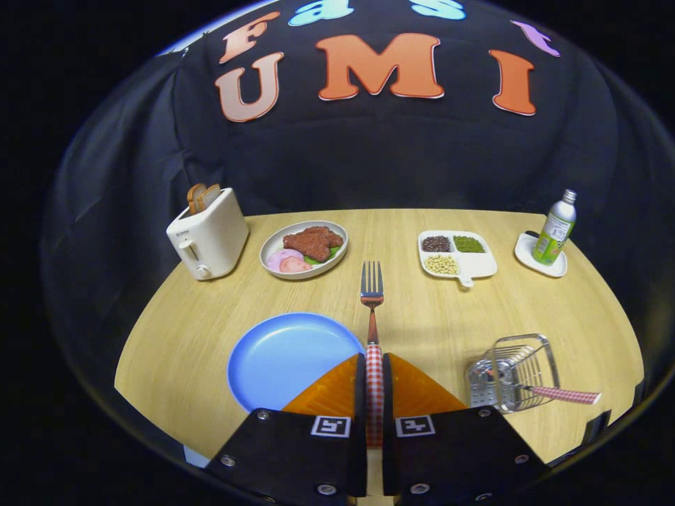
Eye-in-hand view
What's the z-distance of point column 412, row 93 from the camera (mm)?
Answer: around 462 millimetres
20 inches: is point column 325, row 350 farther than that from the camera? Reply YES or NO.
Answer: NO
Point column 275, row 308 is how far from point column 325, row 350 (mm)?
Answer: around 139 millimetres
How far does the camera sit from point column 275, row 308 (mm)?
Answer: around 392 millimetres
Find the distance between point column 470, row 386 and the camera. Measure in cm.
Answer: around 19.6 centimetres
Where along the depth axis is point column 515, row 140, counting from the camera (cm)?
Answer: around 46.0 centimetres
